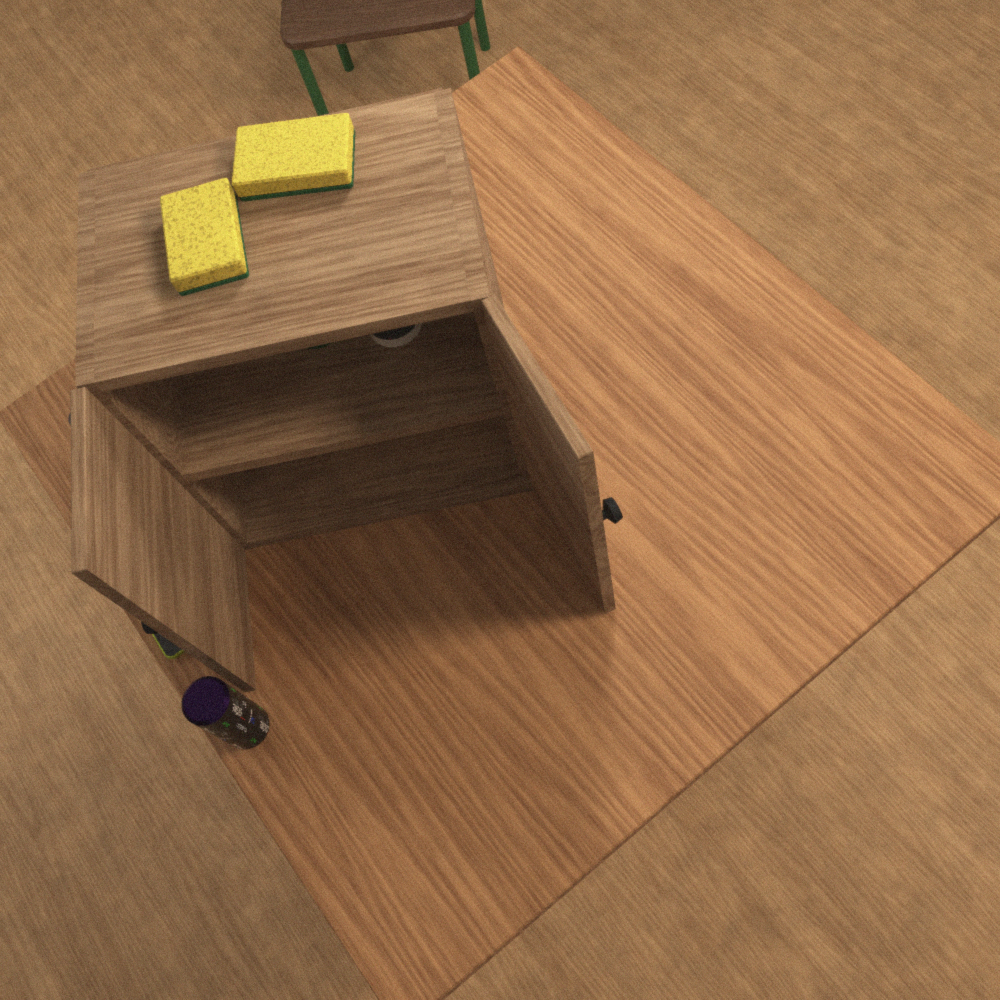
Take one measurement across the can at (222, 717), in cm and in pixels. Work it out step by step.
Real size ≈ 5.1 cm
Edges: (212, 734), (239, 692)
Size in pixels = √((239 - 212)² + (734 - 692)²) = 50 px
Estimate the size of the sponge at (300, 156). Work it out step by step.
Real size ≈ 11.8 cm
Edges: (233, 165), (354, 150)
Size in pixels = √((354 - 233)² + (165 - 150)²) = 122 px
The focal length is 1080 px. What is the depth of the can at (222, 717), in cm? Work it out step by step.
Depth = focal length × real size / size in pixels = 1080 × 5.1 / 50 = 110.2 cm
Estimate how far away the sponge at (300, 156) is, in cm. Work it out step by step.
Depth = focal length × real size / size in pixels = 1080 × 11.8 / 122 = 104.5 cm
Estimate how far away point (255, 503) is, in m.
1.353
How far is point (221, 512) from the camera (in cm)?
125.7
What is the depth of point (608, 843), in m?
1.143
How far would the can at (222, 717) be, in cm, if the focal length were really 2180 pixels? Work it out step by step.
Depth = focal length × real size / size in pixels = 2180 × 5.1 / 50 = 222.4 cm
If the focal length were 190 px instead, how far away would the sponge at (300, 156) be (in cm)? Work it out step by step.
Depth = focal length × real size / size in pixels = 190 × 11.8 / 122 = 18.4 cm
